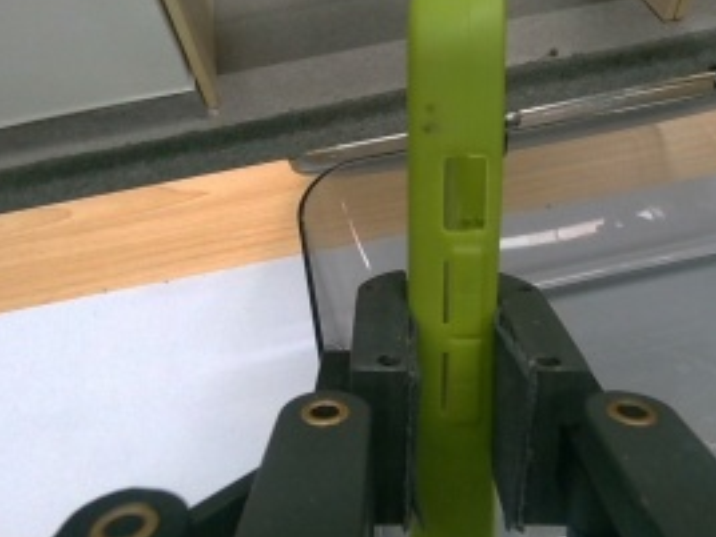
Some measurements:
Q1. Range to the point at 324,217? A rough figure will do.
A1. About 196 mm from the camera.

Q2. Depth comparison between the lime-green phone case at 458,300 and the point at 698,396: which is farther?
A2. Probably the point at 698,396.

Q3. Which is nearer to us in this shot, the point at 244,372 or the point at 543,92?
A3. The point at 244,372 is in front.

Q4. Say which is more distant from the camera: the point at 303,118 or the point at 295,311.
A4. It's the point at 303,118.

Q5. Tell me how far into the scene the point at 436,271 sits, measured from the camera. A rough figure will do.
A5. It's about 91 mm away.

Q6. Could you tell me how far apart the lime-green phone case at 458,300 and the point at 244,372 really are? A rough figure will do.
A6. 188 mm

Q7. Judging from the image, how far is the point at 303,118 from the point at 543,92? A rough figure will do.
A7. I get 589 mm.

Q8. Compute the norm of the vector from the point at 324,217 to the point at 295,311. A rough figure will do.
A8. About 94 mm.

